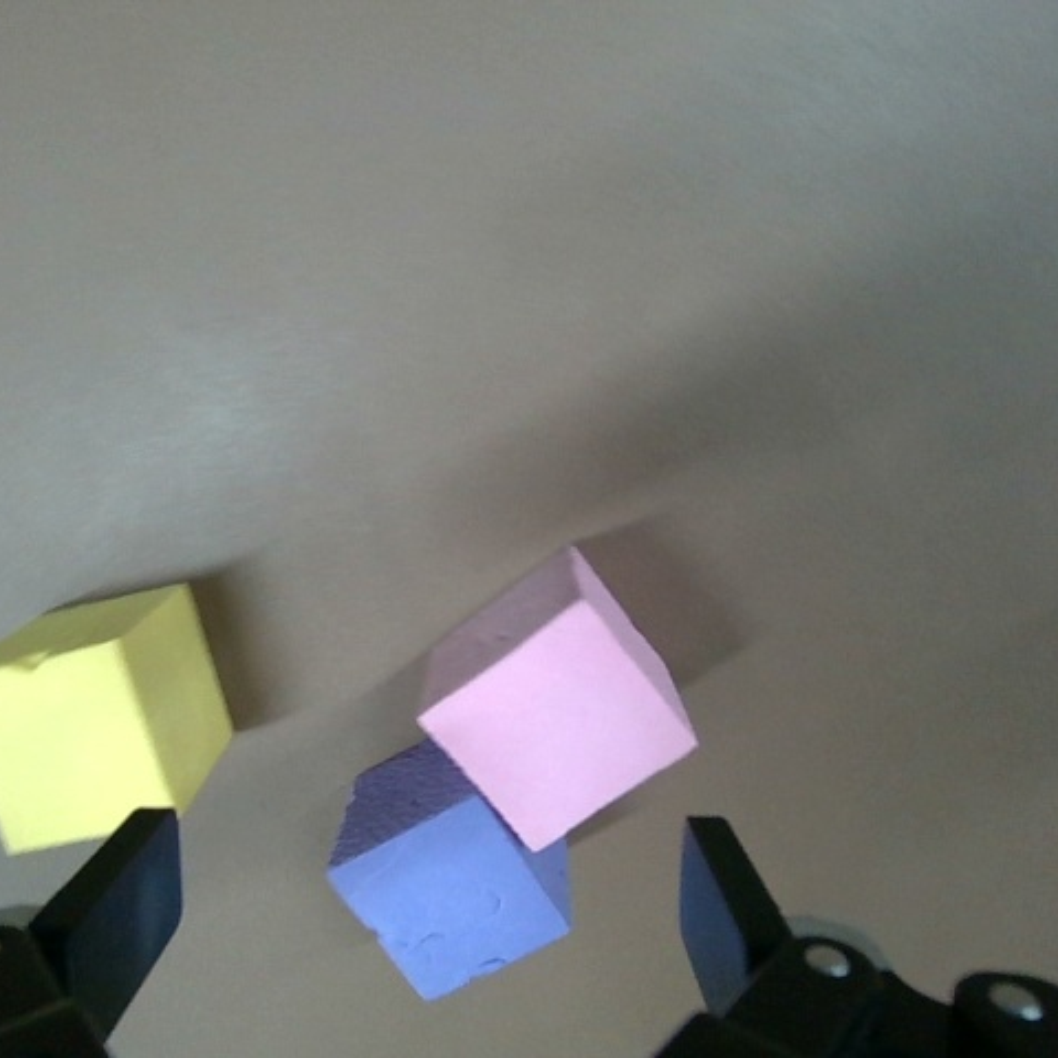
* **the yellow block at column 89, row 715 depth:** 0.261 m.
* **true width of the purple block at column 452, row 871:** 0.084 m.
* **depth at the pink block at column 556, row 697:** 0.259 m.
